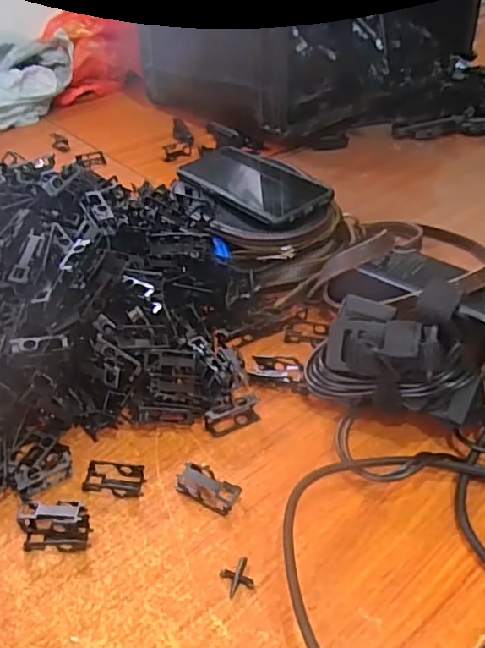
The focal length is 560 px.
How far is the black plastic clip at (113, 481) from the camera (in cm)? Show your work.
Edge pixels: (85, 475), (145, 482)
Actual span parallel to the image plane: about 4.0 cm
Span in pixels = sqrt((145 - 85)^2 + (482 - 475)^2) = 60 px
Distance = focal length * actual span / span in pixels = 560 * 4.0 / 60 = 37.3 cm
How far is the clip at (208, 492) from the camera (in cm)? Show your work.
Edge pixels: (180, 472), (235, 503)
Actual span parallel to the image plane: about 4.1 cm
Span in pixels = sqrt((235 - 180)^2 + (503 - 472)^2) = 63 px
Distance = focal length * actual span / span in pixels = 560 * 4.1 / 63 = 36.4 cm
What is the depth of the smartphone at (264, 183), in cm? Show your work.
Edge pixels: (177, 171), (333, 198)
Actual span parallel to the image plane: about 15.8 cm
Span in pixels = sqrt((333 - 177)^2 + (198 - 171)^2) = 158 px
Distance = focal length * actual span / span in pixels = 560 * 15.8 / 158 = 56.0 cm
